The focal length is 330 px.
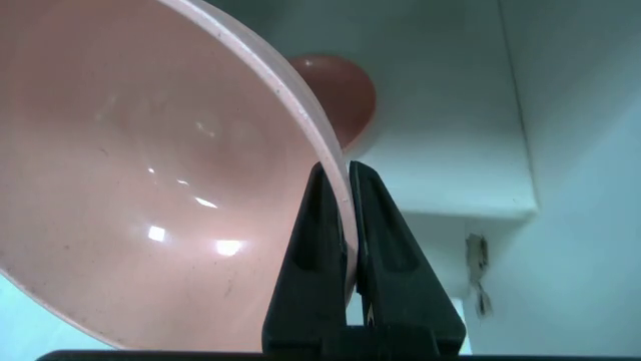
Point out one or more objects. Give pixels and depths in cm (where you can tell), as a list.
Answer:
- red plate [341, 85]
- bowl [130, 149]: 16.4 cm

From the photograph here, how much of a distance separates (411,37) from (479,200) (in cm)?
27.0

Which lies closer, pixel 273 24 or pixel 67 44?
pixel 67 44

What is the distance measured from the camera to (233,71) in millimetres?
129

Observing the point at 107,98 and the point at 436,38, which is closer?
the point at 107,98

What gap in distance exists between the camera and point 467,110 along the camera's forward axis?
0.364 m

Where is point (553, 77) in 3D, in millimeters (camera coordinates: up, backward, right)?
(73, -232, 168)

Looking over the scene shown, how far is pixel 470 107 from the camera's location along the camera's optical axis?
0.366 meters

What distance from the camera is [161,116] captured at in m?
0.155

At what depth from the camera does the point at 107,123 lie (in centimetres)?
15.7

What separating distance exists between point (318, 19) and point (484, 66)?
27.0cm

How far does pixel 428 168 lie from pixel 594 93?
6.38 inches

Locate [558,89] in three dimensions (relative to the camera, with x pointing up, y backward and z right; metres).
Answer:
(0.062, -0.225, 0.166)

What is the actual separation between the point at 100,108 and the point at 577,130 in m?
0.266

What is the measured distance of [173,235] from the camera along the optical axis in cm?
17.6

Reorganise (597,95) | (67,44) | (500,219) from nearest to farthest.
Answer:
(67,44)
(597,95)
(500,219)

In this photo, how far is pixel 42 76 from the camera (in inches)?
5.37

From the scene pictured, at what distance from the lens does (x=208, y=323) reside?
15.7 centimetres
